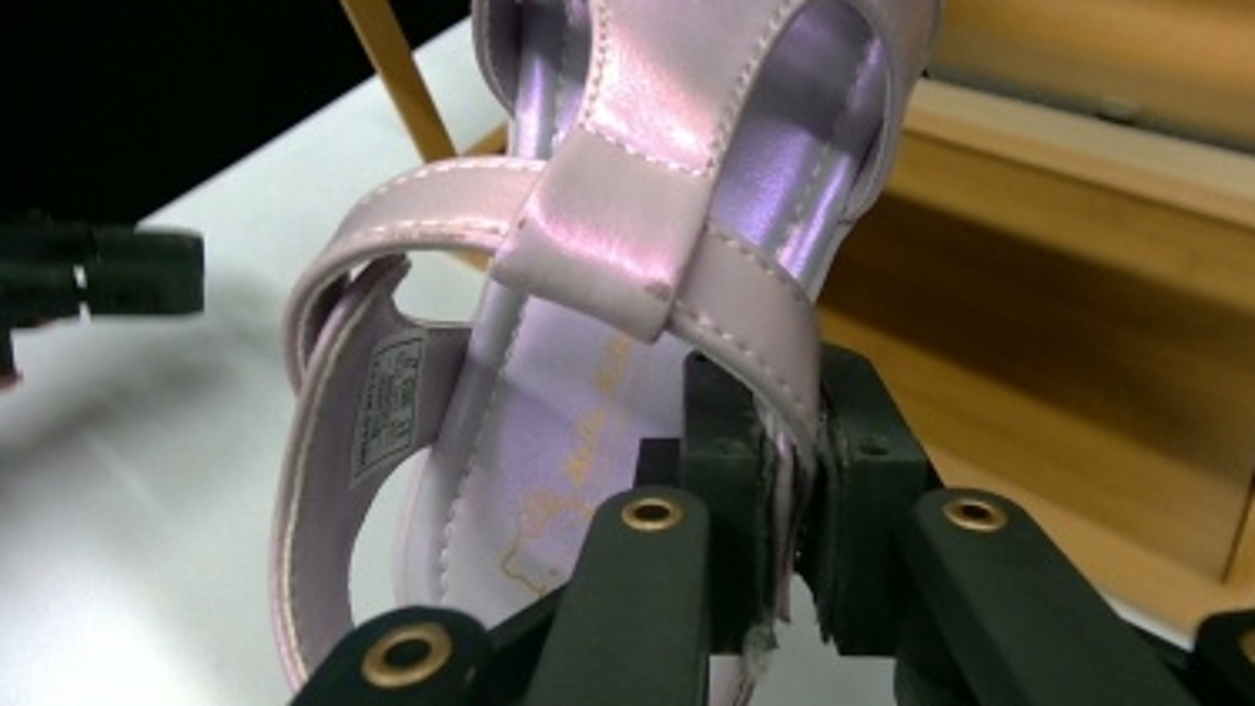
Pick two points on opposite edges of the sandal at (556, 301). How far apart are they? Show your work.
Actual size ~ 5.6 cm
Edge pixels: (334, 242), (815, 371)
Apparent size = sqrt((815 - 334)**2 + (371 - 242)**2) = 498 px
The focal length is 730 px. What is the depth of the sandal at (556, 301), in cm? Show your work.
Depth = focal length * actual size / apparent size = 730 * 5.6 / 498 = 8.2 cm
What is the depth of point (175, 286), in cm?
32.4
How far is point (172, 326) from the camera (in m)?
0.403
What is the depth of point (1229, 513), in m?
0.259
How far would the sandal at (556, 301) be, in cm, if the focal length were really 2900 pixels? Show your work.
Depth = focal length * actual size / apparent size = 2900 * 5.6 / 498 = 32.6 cm
